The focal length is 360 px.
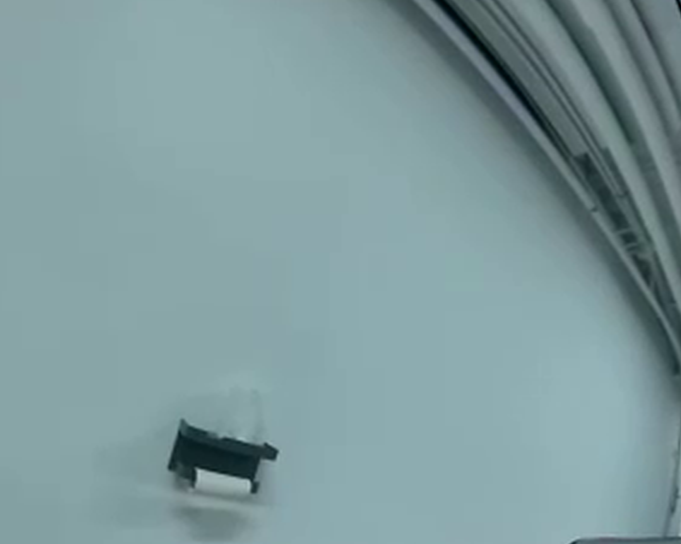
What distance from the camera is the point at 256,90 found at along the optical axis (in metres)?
0.925

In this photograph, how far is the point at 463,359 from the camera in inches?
42.96

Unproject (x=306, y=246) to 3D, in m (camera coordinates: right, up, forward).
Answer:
(-0.080, 0.060, 0.903)

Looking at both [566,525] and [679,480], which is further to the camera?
[679,480]

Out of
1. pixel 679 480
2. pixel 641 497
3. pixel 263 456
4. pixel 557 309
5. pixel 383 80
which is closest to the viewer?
pixel 263 456

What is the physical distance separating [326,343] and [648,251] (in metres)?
2.185

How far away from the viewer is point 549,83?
137.4 centimetres

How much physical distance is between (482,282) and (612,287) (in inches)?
54.84

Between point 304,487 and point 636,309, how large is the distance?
8.955 feet

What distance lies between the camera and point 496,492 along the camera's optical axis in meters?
1.048

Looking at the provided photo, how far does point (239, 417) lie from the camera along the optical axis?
0.651 meters

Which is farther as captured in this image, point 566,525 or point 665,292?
point 665,292

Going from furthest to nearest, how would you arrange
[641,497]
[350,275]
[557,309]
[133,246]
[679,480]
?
[679,480]
[641,497]
[557,309]
[350,275]
[133,246]

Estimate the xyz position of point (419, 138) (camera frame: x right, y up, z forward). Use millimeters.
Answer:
(243, 446, 1192)

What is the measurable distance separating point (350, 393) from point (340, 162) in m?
0.605

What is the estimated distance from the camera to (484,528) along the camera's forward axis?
0.981 meters

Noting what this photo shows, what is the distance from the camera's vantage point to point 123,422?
62.8cm

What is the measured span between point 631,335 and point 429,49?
225.0 centimetres

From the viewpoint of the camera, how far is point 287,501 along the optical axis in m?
0.724

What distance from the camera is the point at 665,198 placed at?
1.633 meters

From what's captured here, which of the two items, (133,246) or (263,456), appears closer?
(263,456)

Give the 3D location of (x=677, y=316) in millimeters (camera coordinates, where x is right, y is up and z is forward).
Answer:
(2762, -219, 2193)

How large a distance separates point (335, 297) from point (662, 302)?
8.833 ft
